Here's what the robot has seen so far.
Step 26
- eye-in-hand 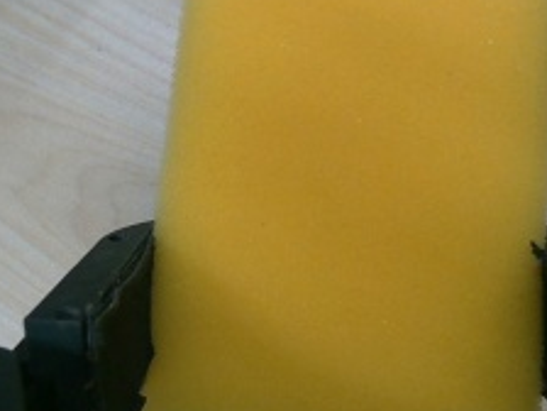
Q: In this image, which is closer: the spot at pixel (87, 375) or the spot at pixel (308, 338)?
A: spot at pixel (87, 375)
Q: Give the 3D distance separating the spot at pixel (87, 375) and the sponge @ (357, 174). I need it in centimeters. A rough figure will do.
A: 5
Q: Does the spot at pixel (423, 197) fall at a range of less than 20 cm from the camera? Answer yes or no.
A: Yes
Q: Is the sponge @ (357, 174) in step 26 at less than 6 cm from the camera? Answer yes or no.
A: No
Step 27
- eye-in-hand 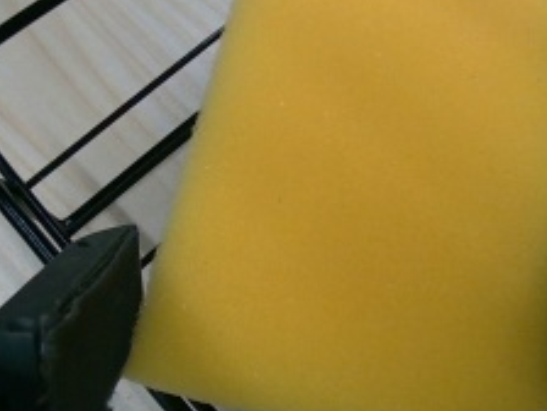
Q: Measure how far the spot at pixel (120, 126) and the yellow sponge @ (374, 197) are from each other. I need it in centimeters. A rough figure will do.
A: 11
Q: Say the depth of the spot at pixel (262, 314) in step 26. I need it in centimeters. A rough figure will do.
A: 9
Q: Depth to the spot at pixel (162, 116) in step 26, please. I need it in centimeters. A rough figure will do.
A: 19
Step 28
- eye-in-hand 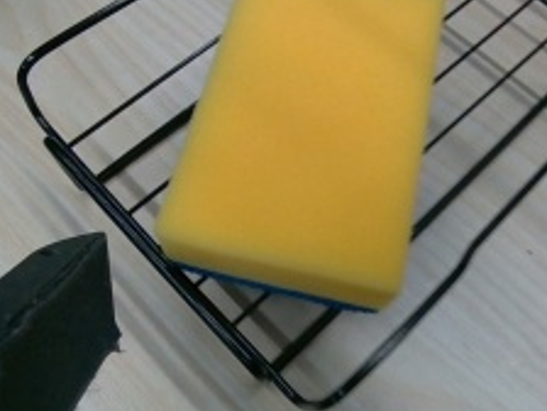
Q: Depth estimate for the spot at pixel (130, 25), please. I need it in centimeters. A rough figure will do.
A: 26
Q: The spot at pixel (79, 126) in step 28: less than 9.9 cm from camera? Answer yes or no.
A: No
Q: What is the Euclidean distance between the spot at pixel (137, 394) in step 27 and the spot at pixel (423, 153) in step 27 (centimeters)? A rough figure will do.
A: 11
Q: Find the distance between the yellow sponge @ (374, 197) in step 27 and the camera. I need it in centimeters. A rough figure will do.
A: 9
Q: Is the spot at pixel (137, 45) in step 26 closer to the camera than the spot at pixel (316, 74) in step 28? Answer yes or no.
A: No
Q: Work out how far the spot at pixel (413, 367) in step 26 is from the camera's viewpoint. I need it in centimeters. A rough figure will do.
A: 9
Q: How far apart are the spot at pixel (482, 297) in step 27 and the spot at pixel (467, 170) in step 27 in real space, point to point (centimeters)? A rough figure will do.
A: 2
